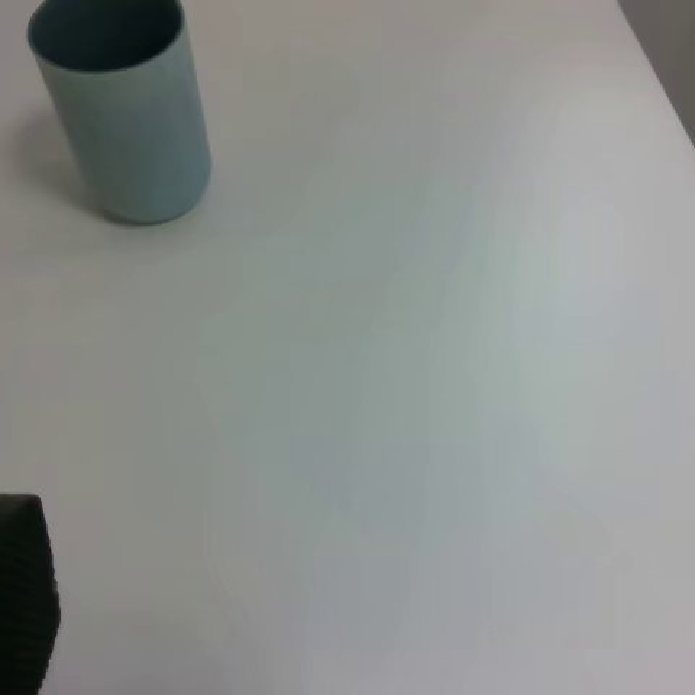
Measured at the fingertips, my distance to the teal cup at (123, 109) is 33.6cm.
